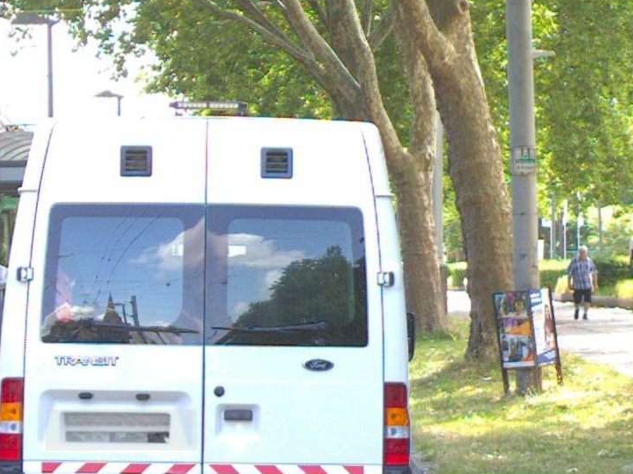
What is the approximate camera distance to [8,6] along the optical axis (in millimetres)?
59446

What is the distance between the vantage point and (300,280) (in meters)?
15.8

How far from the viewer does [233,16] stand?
74598 millimetres

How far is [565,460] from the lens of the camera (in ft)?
79.9

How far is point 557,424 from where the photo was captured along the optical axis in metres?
29.4

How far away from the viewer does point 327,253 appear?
15.6 meters

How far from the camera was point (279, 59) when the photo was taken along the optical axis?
243 ft

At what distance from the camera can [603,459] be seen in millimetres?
24406

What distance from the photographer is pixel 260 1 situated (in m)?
65.0
